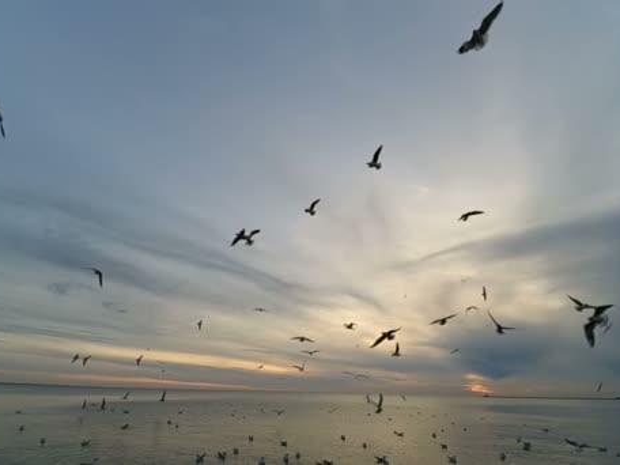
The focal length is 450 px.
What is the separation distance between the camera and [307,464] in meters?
53.6

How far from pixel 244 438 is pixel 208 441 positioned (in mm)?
6577

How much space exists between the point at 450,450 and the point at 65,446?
5460 centimetres

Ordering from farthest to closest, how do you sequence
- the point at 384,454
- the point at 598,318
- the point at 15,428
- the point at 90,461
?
the point at 15,428
the point at 384,454
the point at 90,461
the point at 598,318

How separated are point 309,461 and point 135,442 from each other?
27.4 meters

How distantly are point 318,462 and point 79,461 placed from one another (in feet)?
88.5

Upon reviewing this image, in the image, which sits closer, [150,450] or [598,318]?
[598,318]

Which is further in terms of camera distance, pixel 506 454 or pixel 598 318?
pixel 506 454

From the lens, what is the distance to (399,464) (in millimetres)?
55524

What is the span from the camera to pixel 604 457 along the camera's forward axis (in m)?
65.8

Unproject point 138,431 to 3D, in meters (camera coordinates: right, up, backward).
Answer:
(-30.19, -34.99, -79.09)

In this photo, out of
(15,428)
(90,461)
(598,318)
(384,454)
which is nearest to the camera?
(598,318)

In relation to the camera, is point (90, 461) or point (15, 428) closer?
point (90, 461)

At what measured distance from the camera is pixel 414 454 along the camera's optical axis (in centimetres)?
6313

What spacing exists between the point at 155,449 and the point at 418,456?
35.6 metres

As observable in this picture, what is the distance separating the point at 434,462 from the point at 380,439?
2257 centimetres

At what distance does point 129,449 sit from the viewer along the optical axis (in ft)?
195

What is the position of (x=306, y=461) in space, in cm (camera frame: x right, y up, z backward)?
(-41, -2810, -5527)

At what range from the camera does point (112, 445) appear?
62194mm

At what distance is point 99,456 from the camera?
53670 mm

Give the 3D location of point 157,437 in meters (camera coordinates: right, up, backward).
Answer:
(-24.66, -33.03, -72.67)

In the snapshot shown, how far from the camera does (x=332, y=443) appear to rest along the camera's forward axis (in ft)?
234

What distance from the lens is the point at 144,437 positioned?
237 feet
